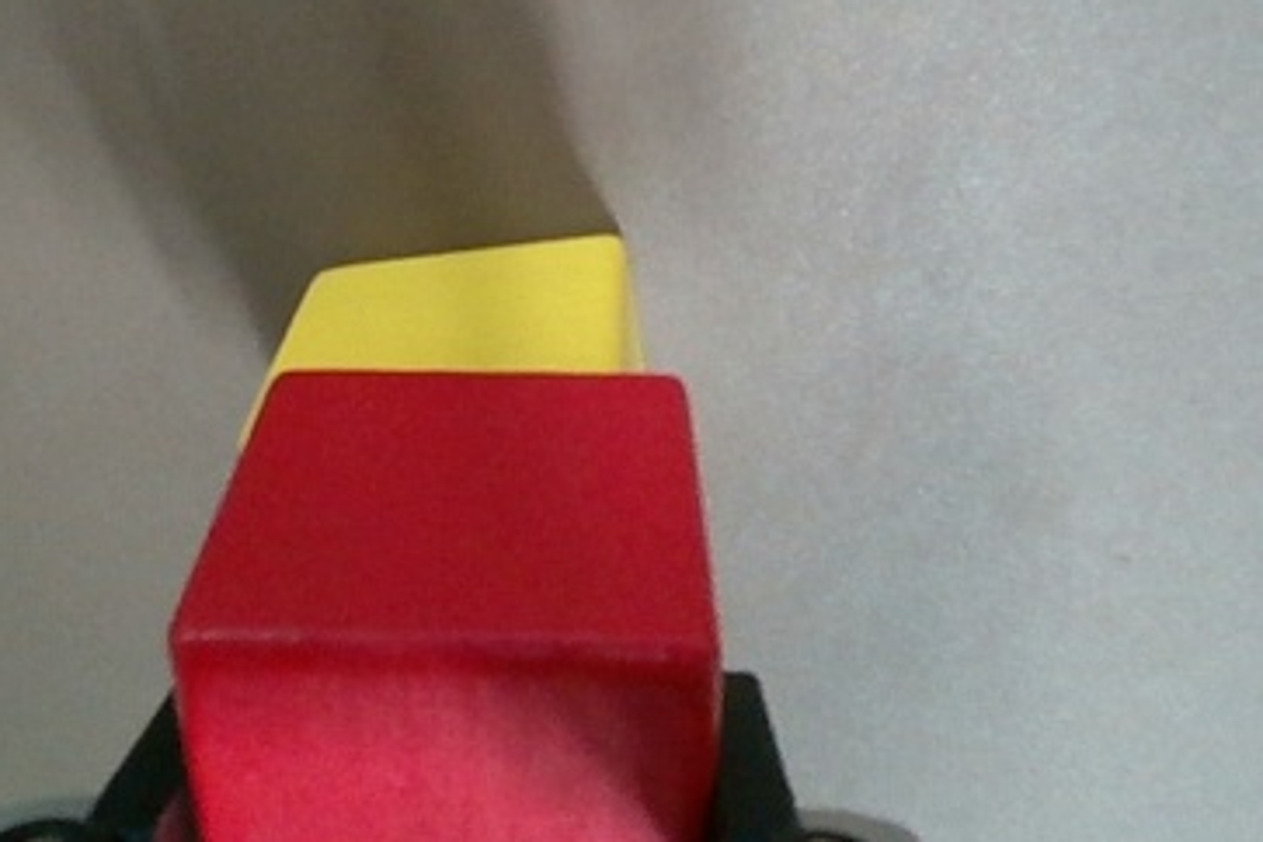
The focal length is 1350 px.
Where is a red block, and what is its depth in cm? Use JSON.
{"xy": [447, 634], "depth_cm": 12.3}
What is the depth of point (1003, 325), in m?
0.214
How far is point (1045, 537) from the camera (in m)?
0.233
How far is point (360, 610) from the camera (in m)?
0.126
